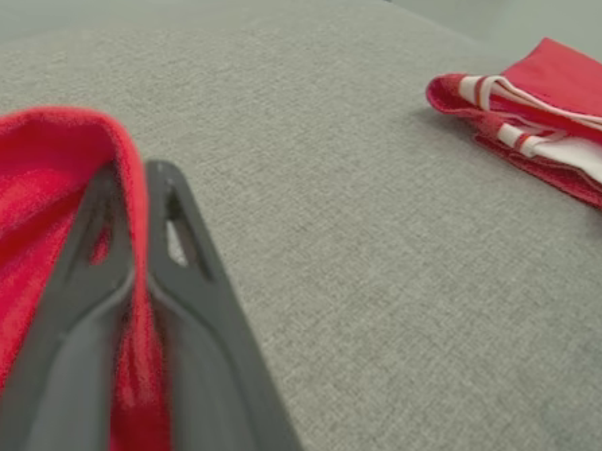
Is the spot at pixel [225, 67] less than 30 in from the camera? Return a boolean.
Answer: True
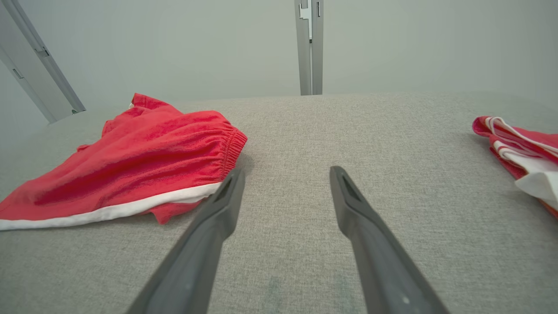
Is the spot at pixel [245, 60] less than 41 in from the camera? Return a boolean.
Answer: True
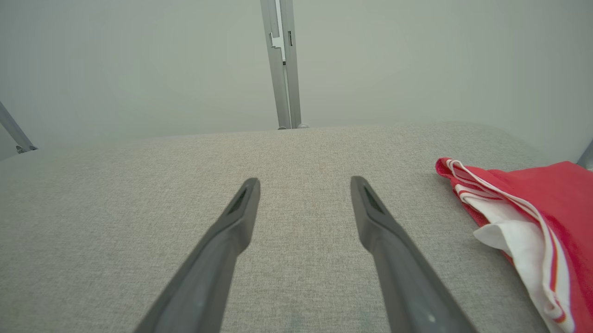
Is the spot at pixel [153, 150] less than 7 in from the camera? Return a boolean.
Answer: False
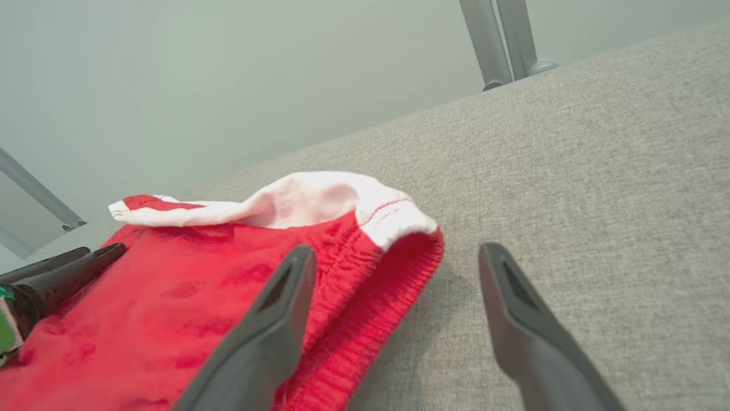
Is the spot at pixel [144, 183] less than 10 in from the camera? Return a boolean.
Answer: False
